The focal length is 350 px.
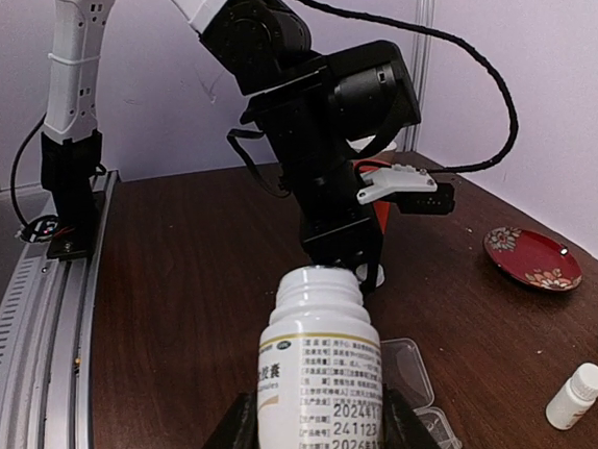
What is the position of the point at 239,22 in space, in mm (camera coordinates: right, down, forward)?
(-45, -147, 227)

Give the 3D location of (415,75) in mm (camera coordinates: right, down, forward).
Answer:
(294, -380, 814)

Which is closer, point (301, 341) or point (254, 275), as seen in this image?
point (301, 341)

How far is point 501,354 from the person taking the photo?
0.29m

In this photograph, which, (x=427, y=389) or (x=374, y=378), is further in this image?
(x=427, y=389)

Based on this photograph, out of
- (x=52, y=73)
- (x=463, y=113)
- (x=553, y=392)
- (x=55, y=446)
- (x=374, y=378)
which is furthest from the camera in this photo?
(x=463, y=113)

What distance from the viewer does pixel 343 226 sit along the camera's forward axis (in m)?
0.28

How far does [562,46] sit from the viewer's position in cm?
45.1

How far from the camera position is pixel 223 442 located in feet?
0.22

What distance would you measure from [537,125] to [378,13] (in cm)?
43.9

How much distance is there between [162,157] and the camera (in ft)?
2.28

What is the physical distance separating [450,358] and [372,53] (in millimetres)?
273

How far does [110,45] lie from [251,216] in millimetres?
434

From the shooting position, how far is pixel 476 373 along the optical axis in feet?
0.91

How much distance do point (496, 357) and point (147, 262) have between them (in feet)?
1.33

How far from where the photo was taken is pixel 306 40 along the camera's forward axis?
27.0cm

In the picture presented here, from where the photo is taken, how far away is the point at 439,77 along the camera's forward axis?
0.77 metres

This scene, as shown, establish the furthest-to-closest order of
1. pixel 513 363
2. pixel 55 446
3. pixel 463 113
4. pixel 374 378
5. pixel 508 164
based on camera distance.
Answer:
pixel 463 113
pixel 508 164
pixel 513 363
pixel 55 446
pixel 374 378

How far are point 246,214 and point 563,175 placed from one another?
22.08 inches

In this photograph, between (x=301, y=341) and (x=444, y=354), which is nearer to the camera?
(x=301, y=341)

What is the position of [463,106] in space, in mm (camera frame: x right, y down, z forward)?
(373, -269, 716)

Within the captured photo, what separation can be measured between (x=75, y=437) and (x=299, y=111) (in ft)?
1.02

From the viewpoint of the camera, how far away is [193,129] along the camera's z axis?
2.275 ft
